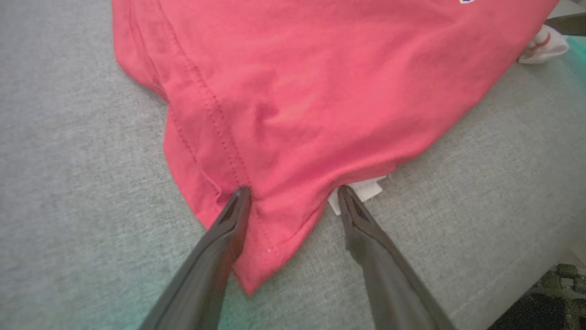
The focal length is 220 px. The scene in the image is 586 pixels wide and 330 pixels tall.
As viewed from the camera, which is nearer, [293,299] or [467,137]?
[293,299]

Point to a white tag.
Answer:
[361,190]

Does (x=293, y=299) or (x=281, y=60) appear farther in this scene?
(x=281, y=60)

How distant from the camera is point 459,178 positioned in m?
0.108

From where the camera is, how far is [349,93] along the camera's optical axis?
0.117m

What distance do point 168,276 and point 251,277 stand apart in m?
0.030

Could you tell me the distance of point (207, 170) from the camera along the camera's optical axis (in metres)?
0.095

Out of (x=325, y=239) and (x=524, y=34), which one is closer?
(x=325, y=239)

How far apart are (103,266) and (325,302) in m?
0.081

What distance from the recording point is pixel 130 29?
0.402 feet

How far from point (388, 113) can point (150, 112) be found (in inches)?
4.51

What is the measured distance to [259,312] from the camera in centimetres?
7.8

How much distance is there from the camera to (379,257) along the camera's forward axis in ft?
0.226

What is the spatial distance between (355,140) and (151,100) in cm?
10.1

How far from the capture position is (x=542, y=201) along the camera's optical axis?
0.110 metres

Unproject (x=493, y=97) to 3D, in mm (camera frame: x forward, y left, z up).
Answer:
(137, -128, 50)

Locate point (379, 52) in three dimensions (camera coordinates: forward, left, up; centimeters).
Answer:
(12.6, -4.9, 7.0)

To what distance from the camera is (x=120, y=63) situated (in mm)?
115
